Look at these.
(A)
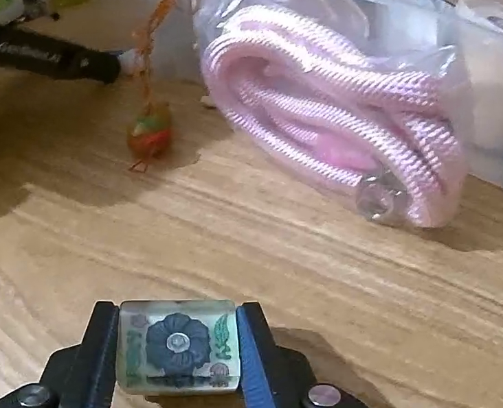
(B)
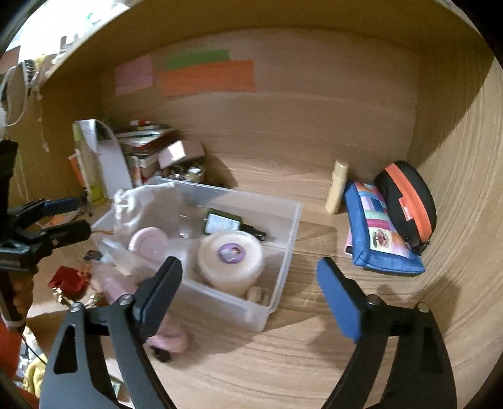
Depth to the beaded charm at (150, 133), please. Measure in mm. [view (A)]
Depth: 191 mm.

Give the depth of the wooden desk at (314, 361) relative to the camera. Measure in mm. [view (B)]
About 149 mm from the camera.

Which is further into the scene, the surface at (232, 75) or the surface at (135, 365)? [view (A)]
My answer is the surface at (232, 75).

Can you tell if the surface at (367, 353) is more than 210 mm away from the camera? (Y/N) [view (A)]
N

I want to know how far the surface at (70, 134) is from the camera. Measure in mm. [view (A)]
217 mm.

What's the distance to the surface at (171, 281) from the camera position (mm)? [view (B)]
91 mm from the camera.

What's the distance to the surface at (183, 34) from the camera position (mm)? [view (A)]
Depth: 228 mm.

